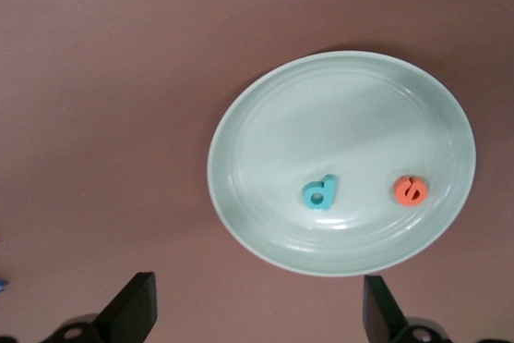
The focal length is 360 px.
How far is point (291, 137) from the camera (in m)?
0.276
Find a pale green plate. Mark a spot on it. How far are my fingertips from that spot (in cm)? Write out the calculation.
Where the fingertips would meet: at (263, 283), depth ≈ 16.4 cm
Pale green plate: at (363, 118), depth ≈ 26.7 cm
Forward = object depth − fingertip depth = 26.7 − 16.4 = 10.3 cm
Right of the fingertips ≈ 6.8 cm
Down from the fingertips ≈ -8.5 cm
Distance = √(forward² + right² + down²) = √(10.3² + 6.8² + (-8.5)²) = 15.0 cm
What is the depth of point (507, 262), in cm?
33.5
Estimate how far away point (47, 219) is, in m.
0.333
